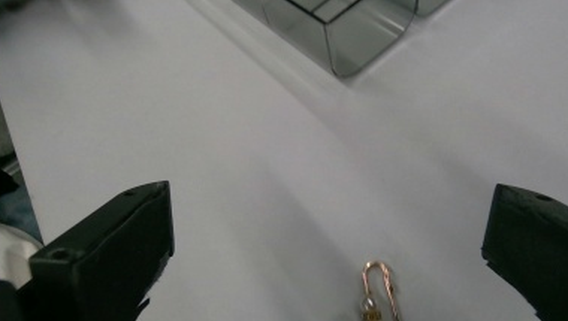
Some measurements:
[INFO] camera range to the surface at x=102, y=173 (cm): 20
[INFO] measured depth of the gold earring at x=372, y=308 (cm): 13
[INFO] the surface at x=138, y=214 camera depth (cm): 7
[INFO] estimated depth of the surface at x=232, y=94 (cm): 20
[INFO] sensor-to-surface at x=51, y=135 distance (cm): 23
